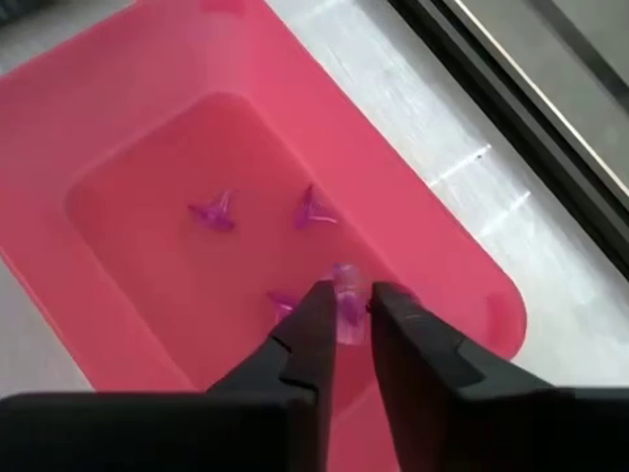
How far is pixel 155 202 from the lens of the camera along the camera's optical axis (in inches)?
8.09

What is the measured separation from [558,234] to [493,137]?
0.209ft

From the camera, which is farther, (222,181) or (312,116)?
(222,181)

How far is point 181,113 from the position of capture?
217mm

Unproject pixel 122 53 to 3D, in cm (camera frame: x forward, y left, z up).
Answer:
(16.8, 7.6, 7.2)

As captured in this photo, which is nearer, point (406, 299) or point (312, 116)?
point (406, 299)

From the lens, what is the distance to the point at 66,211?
200mm

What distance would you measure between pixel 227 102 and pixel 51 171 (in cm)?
8.8

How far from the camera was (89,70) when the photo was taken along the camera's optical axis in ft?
0.54

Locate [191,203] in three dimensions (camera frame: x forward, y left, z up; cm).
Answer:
(20.7, 5.9, 1.6)

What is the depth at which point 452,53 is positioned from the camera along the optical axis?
0.23m

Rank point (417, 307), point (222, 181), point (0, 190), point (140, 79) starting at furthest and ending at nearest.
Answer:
1. point (222, 181)
2. point (140, 79)
3. point (0, 190)
4. point (417, 307)

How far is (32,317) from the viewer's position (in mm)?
190

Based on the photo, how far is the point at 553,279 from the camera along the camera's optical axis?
22.0cm

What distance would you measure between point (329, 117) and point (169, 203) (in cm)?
8.9

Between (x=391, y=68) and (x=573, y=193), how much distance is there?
0.12 m

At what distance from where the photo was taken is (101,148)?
0.658ft

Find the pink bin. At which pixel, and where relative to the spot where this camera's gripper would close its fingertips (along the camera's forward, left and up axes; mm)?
(22,144), offset (57, 126, 53)
